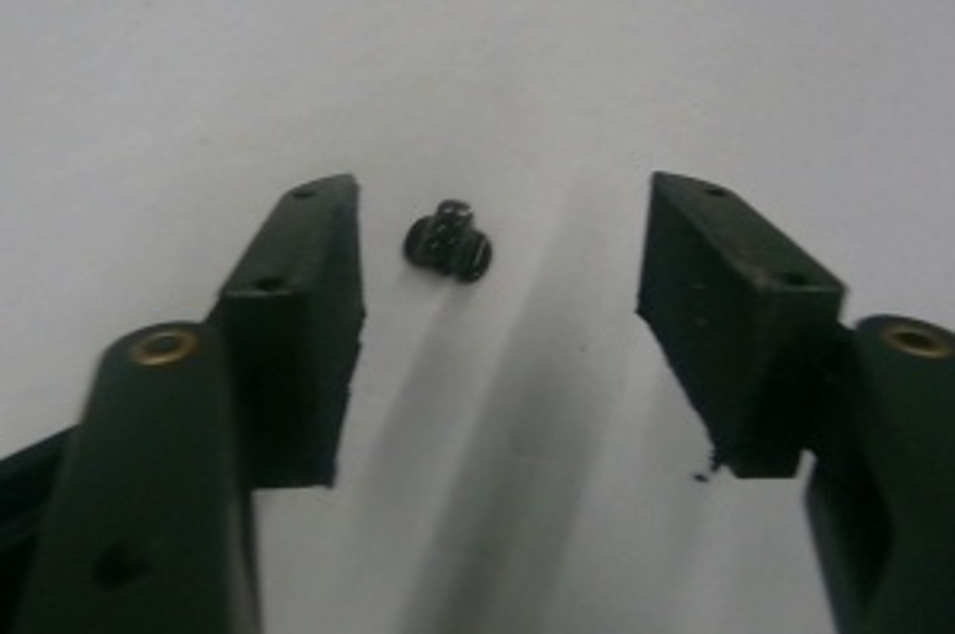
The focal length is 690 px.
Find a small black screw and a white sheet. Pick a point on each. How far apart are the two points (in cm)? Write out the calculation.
Small black screw: at (448, 239), depth: about 17.6 cm
White sheet: at (33, 87), depth: about 16.0 cm
Gap in the image plane: about 10.3 cm
Depth gap = 17.6 - 16.0 = 1.6 cm
Total distance = sqrt(gap in the image plane^2 + depth gap^2) = sqrt(10.3^2 + 1.6^2) = 10.4 cm
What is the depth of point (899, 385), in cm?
7.0
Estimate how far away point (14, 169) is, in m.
0.144
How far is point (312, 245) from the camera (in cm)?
8.8
